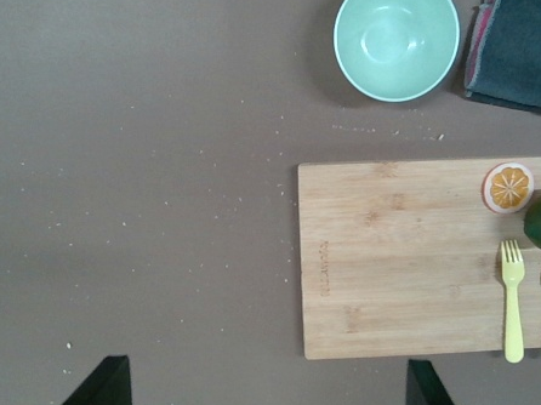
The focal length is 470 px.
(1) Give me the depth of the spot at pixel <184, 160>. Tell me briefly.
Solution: That's 52.5 centimetres.
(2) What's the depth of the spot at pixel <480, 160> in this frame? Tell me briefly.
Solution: The depth is 49.9 centimetres.
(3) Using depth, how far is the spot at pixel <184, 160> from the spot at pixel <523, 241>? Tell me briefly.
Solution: They're about 39.4 centimetres apart.
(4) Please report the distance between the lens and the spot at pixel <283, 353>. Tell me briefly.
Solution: Roughly 57.9 centimetres from the viewpoint.
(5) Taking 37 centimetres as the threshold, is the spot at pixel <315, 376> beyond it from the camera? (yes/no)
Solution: yes
